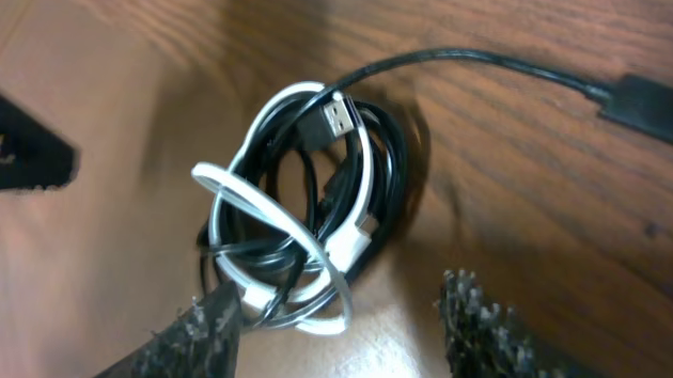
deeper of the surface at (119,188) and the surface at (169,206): the surface at (119,188)
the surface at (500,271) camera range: 12.2 cm
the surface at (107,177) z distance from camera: 26.2 cm
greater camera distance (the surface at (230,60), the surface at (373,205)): the surface at (230,60)
